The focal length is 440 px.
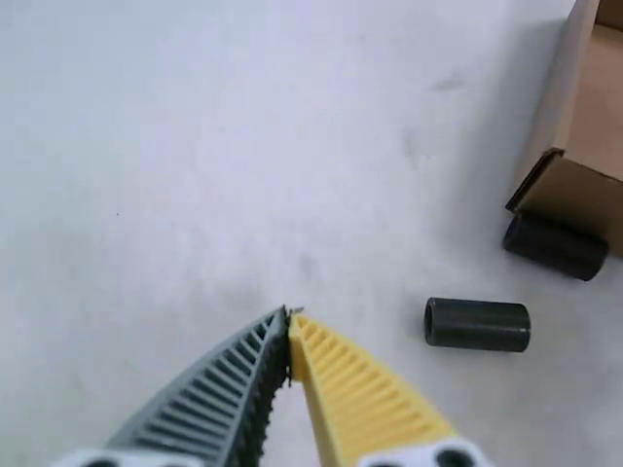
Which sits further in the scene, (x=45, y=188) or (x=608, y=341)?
(x=45, y=188)

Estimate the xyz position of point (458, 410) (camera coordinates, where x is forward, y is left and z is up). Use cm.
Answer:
(15.8, -5.3, -6.3)

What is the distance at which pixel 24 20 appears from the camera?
26.0 centimetres

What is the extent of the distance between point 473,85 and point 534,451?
0.17m

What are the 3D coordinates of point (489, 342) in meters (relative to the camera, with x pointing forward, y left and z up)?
(0.157, -0.063, -0.039)

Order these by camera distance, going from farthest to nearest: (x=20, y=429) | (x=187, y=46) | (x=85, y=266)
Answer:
(x=187, y=46) > (x=85, y=266) > (x=20, y=429)

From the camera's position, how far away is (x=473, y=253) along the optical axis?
0.19m

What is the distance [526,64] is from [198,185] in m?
0.18

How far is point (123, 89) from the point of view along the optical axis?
0.23 m

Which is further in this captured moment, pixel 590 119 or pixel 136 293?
pixel 590 119

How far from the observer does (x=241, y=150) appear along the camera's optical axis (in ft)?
0.70

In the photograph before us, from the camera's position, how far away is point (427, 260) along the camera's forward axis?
0.606 ft

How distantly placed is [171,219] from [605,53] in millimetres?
244

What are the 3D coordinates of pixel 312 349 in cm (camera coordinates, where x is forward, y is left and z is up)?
(11.2, 0.0, -2.9)

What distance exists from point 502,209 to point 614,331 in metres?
0.06

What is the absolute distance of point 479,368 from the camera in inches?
6.46

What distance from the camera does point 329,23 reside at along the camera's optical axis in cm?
25.6

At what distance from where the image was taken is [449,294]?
0.583 feet

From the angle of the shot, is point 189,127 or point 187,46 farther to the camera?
point 187,46

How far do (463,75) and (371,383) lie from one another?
193mm

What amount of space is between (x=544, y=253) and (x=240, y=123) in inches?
5.90

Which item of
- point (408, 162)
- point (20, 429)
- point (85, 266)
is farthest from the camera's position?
point (408, 162)

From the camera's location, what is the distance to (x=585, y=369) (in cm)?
16.4
